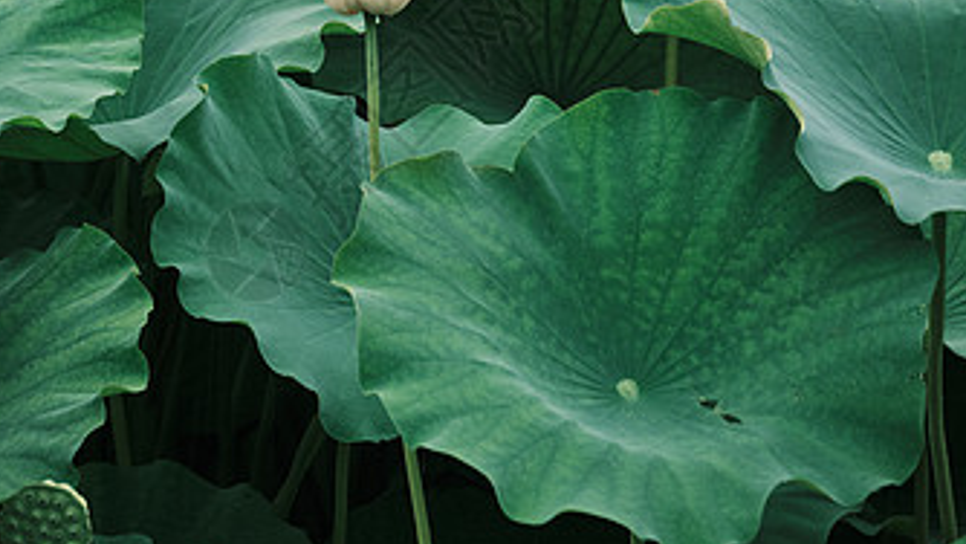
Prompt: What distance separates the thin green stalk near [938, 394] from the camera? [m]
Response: 2.362 m

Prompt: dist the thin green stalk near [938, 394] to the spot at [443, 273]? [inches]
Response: 18.5 in

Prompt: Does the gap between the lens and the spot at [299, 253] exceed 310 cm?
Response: no

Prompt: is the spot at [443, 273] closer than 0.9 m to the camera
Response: no

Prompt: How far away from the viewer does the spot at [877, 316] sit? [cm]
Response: 222.7 cm

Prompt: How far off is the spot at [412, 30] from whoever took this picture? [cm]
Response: 301.6 cm

